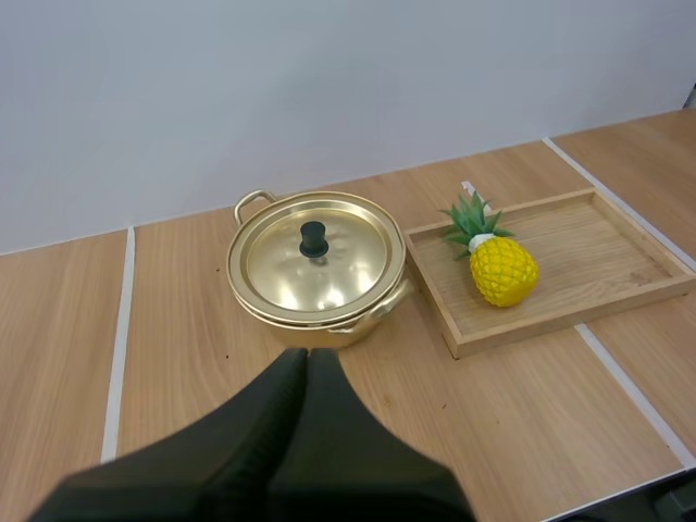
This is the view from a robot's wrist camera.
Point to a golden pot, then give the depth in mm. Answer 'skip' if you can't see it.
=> (317, 272), 382 millimetres
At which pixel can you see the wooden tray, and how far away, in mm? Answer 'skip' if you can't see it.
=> (592, 256), 467 millimetres
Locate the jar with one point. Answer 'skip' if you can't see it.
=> skip
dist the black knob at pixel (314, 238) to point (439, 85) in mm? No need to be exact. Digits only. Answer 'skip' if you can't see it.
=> 297
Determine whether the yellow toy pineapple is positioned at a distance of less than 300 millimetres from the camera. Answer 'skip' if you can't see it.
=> no
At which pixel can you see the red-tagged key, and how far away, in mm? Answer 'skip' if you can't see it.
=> skip
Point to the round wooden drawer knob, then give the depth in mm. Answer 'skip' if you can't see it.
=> skip
